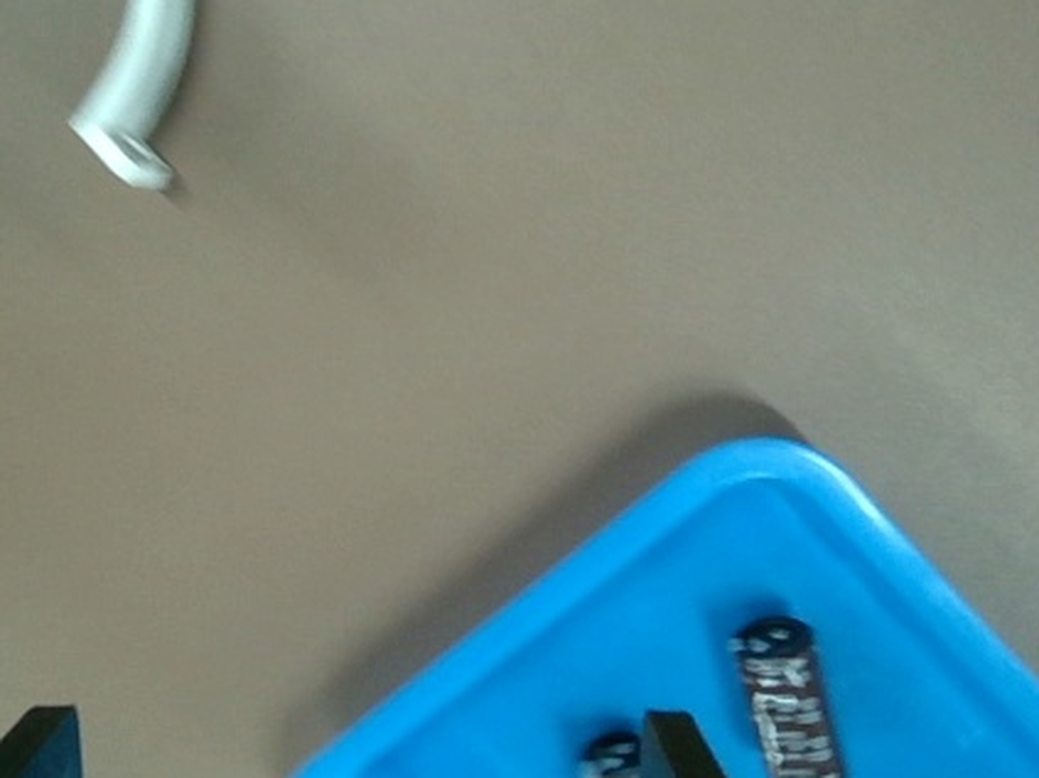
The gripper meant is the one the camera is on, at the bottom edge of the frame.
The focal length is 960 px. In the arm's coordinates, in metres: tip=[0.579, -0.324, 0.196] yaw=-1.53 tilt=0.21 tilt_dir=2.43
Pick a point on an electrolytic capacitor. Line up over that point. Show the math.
Electrolytic capacitor: pixel (774, 649)
Spot straight below the gripper: (471, 436)
Offset right in the picture ≈ 0.110 m
Offset up in the picture ≈ -0.068 m
Picture right, in the arm's axes = (cos(yaw), sin(yaw)) = (cos(-1.53), sin(-1.53)) = (0.041, -0.999)
Picture up, in the arm's axes = (-sin(yaw), cos(yaw)) = (0.999, 0.041)
Move = offset right × picture right + offset up × picture up = 0.110 × (0.041, -0.999) + (-0.068) × (0.999, 0.041) = (-0.063, -0.113) m
Target = tip + move = (0.579, -0.324) + (-0.063, -0.113) = (0.516, -0.437) m
Length of the move = √((-0.063)² + (-0.113)²) = 0.129 m
Lined up before the move (within 0.02 m)? 0.129 ≥ 0.02, so no
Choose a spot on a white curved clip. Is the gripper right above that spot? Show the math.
White curved clip: pixel (126, 101)
Spot straight below the gripper: (471, 436)
Offset right in the picture ≈ -0.115 m
Offset up in the picture ≈ 0.123 m
Picture right, in the arm's axes = (cos(yaw), sin(yaw)) = (cos(-1.53), sin(-1.53)) = (0.041, -0.999)
Picture up, in the arm's axes = (-sin(yaw), cos(yaw)) = (0.999, 0.041)
Move = offset right × picture right + offset up × picture up = -0.115 × (0.041, -0.999) + 0.123 × (0.999, 0.041) = (0.118, 0.120) m
Target = tip + move = (0.579, -0.324) + (0.118, 0.120) = (0.697, -0.204) m
Length of the move = √(0.118² + 0.120²) = 0.168 m
Lined up (within 0.02 m)? 0.168 ≥ 0.02, so no
